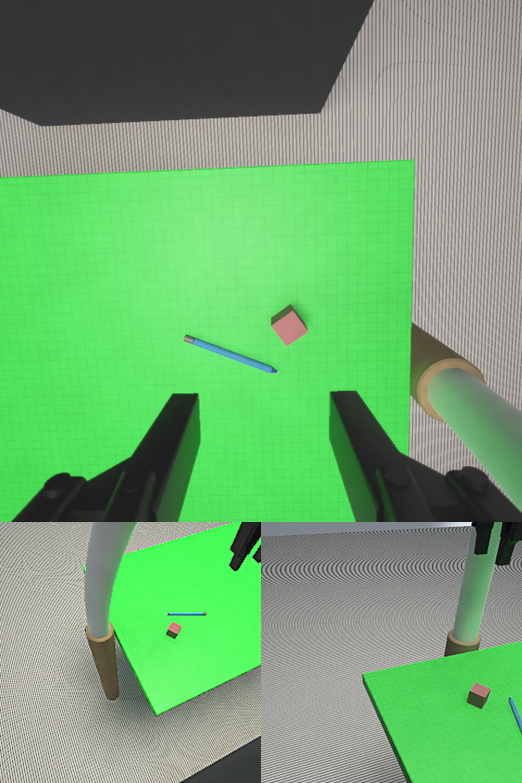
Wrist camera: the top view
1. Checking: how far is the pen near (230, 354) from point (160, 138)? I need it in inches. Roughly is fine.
approx 38 in
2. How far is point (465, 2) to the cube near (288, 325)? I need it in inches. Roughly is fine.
Estimated: 52 in.
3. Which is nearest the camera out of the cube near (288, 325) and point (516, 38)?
The cube near (288, 325) is in front.
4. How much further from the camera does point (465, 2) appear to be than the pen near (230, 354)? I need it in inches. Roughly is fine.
Close to 25 in.
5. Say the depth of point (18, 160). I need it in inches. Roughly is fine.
It's about 45 in away.
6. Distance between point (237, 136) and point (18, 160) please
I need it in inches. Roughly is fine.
The distance is about 32 in.
